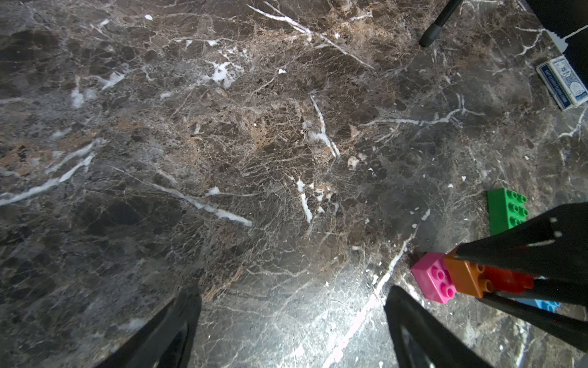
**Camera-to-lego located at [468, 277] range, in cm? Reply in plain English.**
About 17.7 centimeters from the camera.

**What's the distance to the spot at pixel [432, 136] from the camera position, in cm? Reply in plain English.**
27.0 centimeters or so.

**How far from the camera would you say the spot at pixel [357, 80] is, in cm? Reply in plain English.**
Around 25.7 centimeters.

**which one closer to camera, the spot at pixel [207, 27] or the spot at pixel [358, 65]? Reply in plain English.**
Looks like the spot at pixel [207, 27].

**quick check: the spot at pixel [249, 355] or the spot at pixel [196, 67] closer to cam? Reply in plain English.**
Should be the spot at pixel [249, 355].

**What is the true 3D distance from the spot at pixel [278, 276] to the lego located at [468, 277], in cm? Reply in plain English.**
Around 16.3 centimeters.

